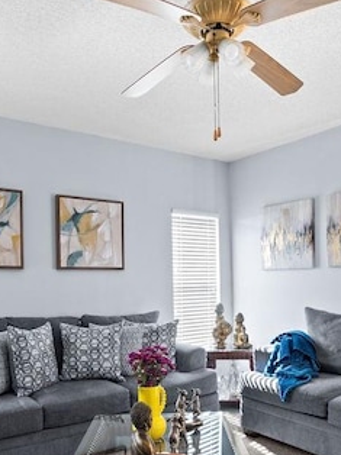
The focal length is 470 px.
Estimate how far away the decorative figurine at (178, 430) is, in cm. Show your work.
Edges: (177, 412), (178, 452)
Physical size: about 19.7 cm
Apparent size = sqrt((178 - 177)^2 + (452 - 412)^2) = 40 px
Distance = focal length * physical size / apparent size = 470 * 19.7 / 40 = 231.5 cm
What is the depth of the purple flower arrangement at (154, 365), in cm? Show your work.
Edges: (133, 375), (172, 357)
Physical size: about 20.2 cm
Apparent size = sqrt((172 - 133)^2 + (375 - 357)^2) = 43 px
Distance = focal length * physical size / apparent size = 470 * 20.2 / 43 = 220.8 cm
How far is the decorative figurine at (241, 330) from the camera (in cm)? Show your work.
Edges: (236, 314), (245, 349)
Physical size: about 36.5 cm
Apparent size = sqrt((245 - 236)^2 + (349 - 314)^2) = 36 px
Distance = focal length * physical size / apparent size = 470 * 36.5 / 36 = 476.5 cm
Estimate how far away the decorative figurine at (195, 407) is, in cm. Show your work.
Edges: (195, 387), (194, 430)
Physical size: about 23.0 cm
Apparent size = sqrt((195 - 194)^2 + (430 - 387)^2) = 43 px
Distance = focal length * physical size / apparent size = 470 * 23.0 / 43 = 251.4 cm
